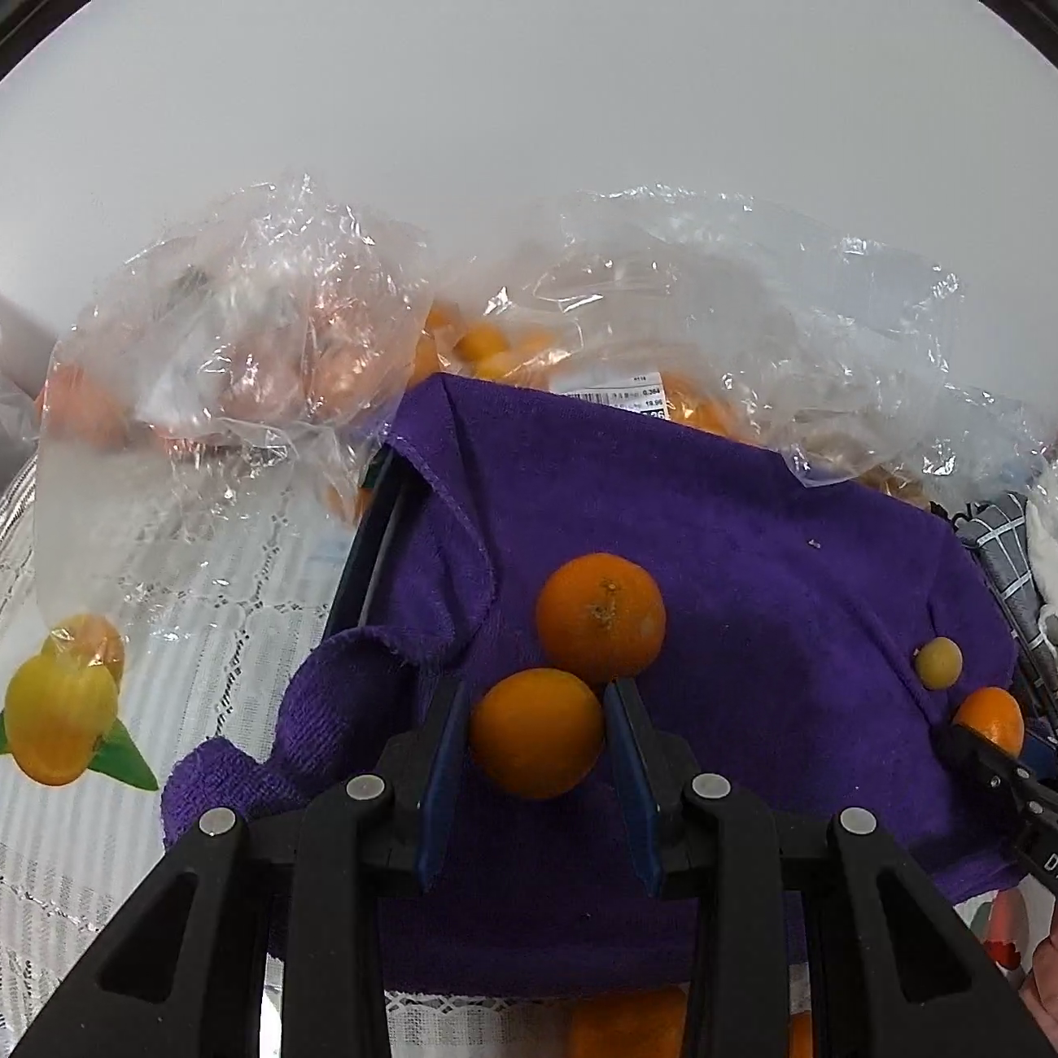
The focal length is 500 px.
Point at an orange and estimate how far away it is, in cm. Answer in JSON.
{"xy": [536, 729], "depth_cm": 10.4}
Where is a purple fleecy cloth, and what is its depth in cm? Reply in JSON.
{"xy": [803, 601], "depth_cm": 20.7}
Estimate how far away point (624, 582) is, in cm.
14.8
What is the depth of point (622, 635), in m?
0.142
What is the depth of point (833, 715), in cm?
16.8
